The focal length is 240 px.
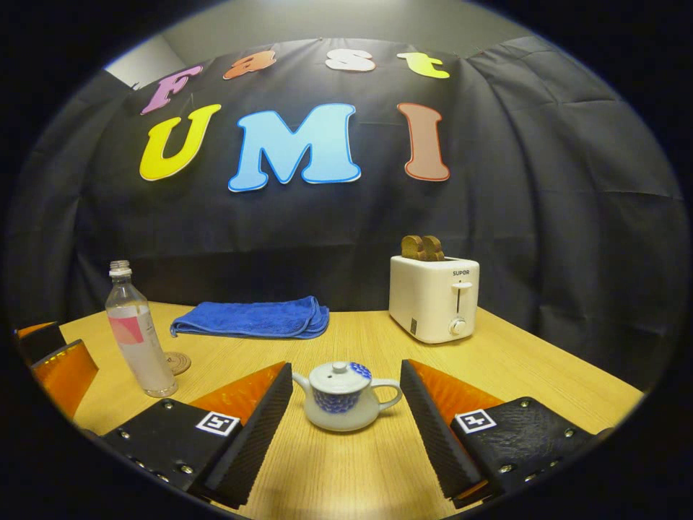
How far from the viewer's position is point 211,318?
430mm

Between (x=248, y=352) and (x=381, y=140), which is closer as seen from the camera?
(x=248, y=352)

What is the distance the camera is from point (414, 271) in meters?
0.39

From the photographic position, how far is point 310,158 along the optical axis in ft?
1.76

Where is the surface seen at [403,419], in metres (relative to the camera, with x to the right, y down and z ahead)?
(0.062, 0.194, 0.186)

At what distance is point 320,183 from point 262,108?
1.189 feet

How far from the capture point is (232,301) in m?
0.56

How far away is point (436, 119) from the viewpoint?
57.1 centimetres

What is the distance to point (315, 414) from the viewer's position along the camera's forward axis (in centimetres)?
17.2

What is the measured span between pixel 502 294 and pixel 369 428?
580 mm

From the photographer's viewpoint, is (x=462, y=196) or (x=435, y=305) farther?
(x=462, y=196)

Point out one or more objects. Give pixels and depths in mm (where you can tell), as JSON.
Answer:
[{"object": "folded blue towel", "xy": [253, 318], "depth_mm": 451}, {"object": "white toaster", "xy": [433, 297], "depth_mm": 351}, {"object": "bottle", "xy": [135, 331]}, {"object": "small white teapot", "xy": [341, 399], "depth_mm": 163}, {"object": "wooden table", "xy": [532, 369]}, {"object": "round coaster", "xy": [175, 362], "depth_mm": 255}]

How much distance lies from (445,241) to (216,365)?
0.62 meters

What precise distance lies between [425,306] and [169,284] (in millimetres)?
699

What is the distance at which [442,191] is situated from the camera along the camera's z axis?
58.6cm

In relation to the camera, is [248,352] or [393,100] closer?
[248,352]

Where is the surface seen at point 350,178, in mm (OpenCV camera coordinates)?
(10, -235, 549)

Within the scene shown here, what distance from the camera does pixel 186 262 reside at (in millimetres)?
533
